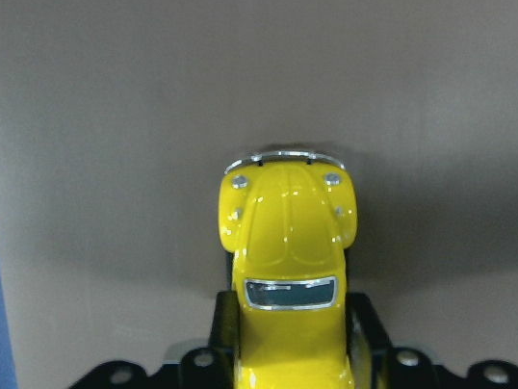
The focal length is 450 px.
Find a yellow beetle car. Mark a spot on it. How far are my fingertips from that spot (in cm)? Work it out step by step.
Where the fingertips would meet: at (291, 319), depth ≈ 16.0 cm
Yellow beetle car: at (287, 206), depth ≈ 14.6 cm
Forward = object depth − fingertip depth = 14.6 − 16.0 = -1.4 cm
Right of the fingertips ≈ -0.2 cm
Down from the fingertips ≈ -4.2 cm
Total distance = √(forward² + right² + down²) = √((-1.4)² + (-0.2)² + (-4.2)²) = 4.4 cm
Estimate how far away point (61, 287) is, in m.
0.176
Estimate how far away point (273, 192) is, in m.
0.148
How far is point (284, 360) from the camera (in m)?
0.141
